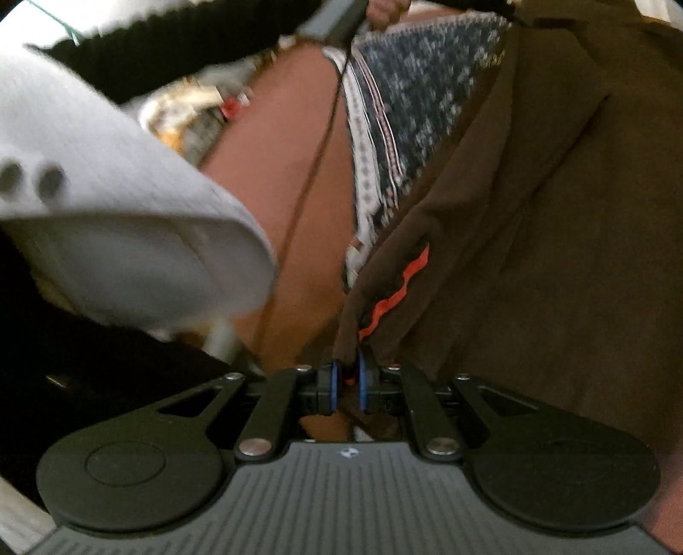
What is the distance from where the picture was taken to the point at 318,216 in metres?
0.358

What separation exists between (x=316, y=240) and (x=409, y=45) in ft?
1.284

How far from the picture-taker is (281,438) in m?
0.063

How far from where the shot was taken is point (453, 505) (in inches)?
1.67

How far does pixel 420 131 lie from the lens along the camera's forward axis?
0.319m

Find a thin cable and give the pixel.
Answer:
[316,162]

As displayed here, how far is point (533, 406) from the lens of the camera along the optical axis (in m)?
0.069

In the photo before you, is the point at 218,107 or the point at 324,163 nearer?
the point at 324,163

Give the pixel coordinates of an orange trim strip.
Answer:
(386, 306)

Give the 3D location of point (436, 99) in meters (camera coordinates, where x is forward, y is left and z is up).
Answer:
(0.326, -0.110, 0.219)

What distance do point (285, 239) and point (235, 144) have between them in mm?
402

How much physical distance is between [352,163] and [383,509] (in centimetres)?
36.7

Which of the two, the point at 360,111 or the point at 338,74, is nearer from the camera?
the point at 360,111

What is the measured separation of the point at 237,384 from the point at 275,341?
0.793 feet

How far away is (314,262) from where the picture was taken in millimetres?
332

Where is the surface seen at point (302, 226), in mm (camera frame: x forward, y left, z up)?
(369, 51, 65)

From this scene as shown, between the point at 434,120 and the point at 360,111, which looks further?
the point at 360,111

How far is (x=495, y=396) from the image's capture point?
0.080 meters

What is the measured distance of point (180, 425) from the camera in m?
0.061
